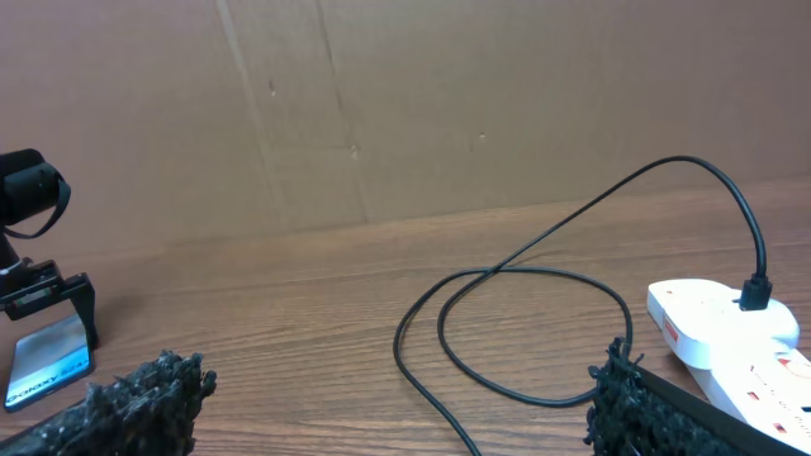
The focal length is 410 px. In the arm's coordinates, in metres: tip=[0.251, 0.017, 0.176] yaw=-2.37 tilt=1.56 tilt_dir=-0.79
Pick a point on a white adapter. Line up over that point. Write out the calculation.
White adapter: at (733, 343)
Where the gripper would land: below the image
Error right in the image ~ 0.188 m
Error up in the image ~ 0.133 m
Image right, in the arm's axes = (cos(yaw), sin(yaw)) = (cos(-2.37), sin(-2.37)) = (-0.717, -0.697)
Image up, in the arm's axes = (-sin(yaw), cos(yaw)) = (0.697, -0.717)
Move = error right * image right + error up * image up = 0.188 * (-0.717, -0.697) + 0.133 * (0.697, -0.717) = (-0.042, -0.226) m
Goal = tip + move = (0.251, 0.017) + (-0.042, -0.226) = (0.209, -0.209) m
Length of the move = sqrt((-0.042)**2 + (-0.226)**2) = 0.230 m
Already lined up (within 0.02 m)? 0.230 >= 0.02, so no
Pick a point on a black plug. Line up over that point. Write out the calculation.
Black plug: at (755, 293)
Where the gripper would land: below the image
Error right in the image ~ 0.209 m
Error up in the image ~ 0.151 m
Image right, in the arm's axes = (cos(yaw), sin(yaw)) = (cos(-2.37), sin(-2.37)) = (-0.717, -0.697)
Image up, in the arm's axes = (-sin(yaw), cos(yaw)) = (0.697, -0.717)
Move = error right * image right + error up * image up = 0.209 * (-0.717, -0.697) + 0.151 * (0.697, -0.717) = (-0.045, -0.254) m
Goal = tip + move = (0.251, 0.017) + (-0.045, -0.254) = (0.206, -0.237) m
Length of the move = sqrt((-0.045)**2 + (-0.254)**2) = 0.258 m
Already lined up (within 0.02 m)? 0.258 >= 0.02, so no
